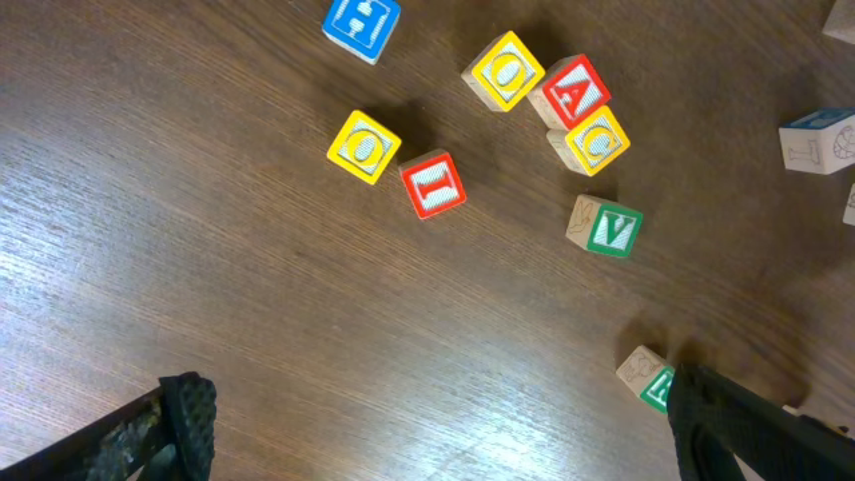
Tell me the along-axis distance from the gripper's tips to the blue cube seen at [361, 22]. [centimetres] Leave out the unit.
17.2
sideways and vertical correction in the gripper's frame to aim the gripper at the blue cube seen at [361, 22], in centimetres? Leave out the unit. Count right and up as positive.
-3.3, 7.6
